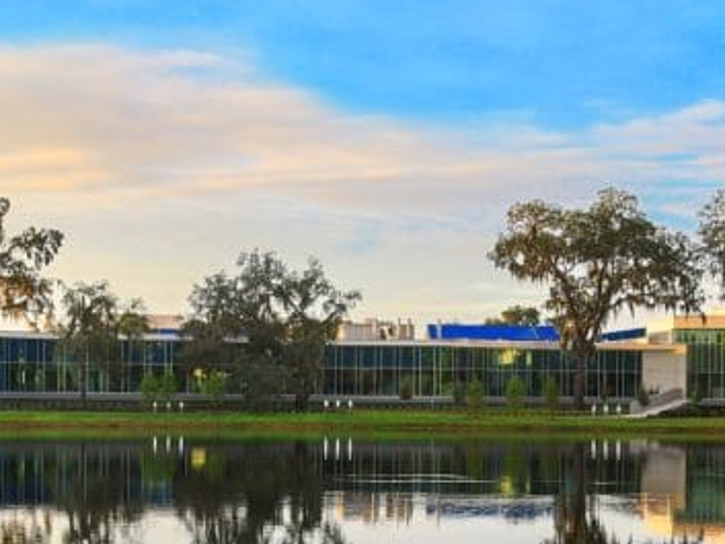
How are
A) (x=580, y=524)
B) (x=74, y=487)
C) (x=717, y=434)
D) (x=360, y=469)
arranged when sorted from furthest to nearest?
(x=717, y=434)
(x=360, y=469)
(x=74, y=487)
(x=580, y=524)

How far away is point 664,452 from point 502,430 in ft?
60.5

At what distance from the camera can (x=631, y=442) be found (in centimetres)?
6568

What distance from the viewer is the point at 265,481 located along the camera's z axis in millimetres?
40608

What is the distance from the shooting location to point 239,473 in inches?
1727

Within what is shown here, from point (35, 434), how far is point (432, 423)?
18.9 m

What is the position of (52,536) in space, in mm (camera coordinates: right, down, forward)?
(-5337, 4571, 28174)

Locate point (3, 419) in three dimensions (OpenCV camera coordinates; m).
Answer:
(-16.82, 6.94, 76.78)

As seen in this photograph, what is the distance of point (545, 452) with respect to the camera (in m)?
56.0

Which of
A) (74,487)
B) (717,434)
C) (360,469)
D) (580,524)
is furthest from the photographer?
(717,434)

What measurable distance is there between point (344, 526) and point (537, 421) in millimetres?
47900

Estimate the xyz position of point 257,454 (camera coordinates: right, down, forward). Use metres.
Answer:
(-3.46, 6.05, 53.64)

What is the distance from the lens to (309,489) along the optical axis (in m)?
38.5

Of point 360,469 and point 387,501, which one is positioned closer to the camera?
point 387,501

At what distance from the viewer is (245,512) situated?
32.4 metres

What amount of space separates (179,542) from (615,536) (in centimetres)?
765

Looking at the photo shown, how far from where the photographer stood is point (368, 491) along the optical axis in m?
38.2

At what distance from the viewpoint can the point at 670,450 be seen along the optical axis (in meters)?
58.8

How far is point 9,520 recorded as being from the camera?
102 feet

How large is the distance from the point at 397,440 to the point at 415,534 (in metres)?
37.1

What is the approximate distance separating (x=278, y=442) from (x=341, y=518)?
3188 centimetres

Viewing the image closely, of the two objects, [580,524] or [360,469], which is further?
[360,469]

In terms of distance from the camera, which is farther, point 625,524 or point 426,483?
point 426,483
